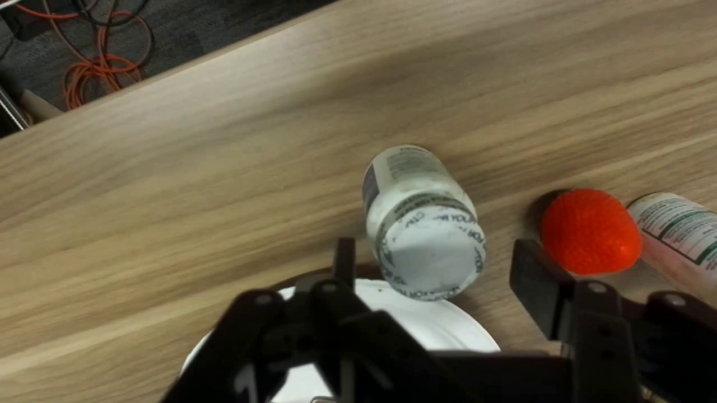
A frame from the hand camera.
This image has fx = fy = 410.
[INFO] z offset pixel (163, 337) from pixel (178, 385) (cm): 18
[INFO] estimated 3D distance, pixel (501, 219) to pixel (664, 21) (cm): 12
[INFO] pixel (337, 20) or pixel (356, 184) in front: pixel (337, 20)
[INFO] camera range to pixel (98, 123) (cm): 21
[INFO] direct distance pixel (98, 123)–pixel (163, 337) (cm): 14
